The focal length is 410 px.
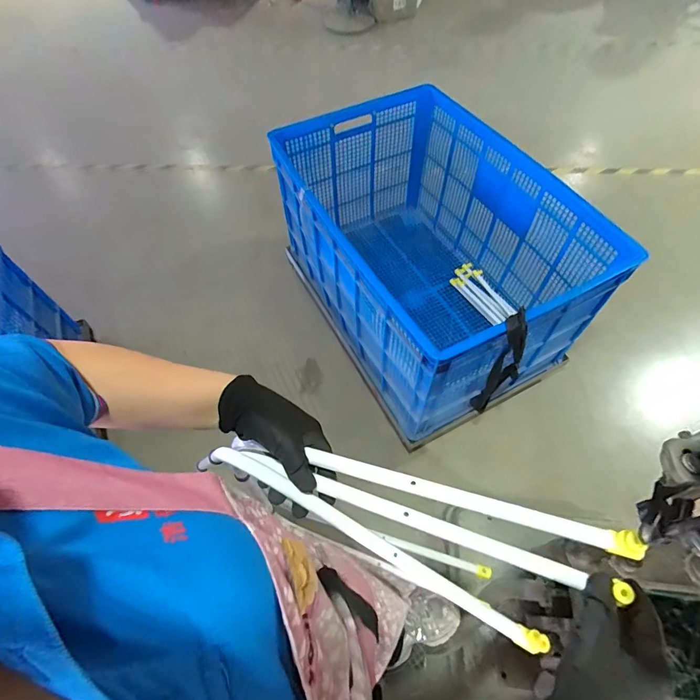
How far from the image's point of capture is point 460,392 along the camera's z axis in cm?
125.9

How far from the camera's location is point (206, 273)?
215.4cm

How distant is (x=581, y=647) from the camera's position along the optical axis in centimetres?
32.4

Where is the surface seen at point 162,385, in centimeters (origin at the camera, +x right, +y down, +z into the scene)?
(-18.4, 3.5, 40.1)

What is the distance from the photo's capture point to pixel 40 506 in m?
0.19

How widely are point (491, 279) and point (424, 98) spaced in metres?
0.75

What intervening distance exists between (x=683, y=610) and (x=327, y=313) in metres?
1.39

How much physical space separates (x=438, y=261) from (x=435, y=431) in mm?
830

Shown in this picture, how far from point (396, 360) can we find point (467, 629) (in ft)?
2.47

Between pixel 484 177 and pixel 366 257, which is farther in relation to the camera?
pixel 366 257

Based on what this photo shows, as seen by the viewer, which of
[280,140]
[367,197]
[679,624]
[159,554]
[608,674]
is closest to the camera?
[159,554]

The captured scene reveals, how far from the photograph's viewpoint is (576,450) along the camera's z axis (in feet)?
4.65

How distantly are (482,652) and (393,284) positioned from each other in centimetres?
131.0

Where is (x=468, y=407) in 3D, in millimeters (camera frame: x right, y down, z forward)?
(402, 197, 1387)

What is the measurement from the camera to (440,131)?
5.378 ft

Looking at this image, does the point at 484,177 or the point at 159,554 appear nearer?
the point at 159,554

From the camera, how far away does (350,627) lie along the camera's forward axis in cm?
45.3

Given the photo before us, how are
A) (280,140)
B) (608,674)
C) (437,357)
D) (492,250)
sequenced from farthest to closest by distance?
(492,250), (280,140), (437,357), (608,674)

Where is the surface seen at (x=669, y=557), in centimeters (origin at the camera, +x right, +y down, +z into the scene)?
(36.6, 23.7, 46.8)

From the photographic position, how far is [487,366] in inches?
44.90

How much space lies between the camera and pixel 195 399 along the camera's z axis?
15.93 inches

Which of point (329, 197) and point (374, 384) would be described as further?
point (329, 197)

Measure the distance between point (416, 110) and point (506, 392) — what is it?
45.02 inches
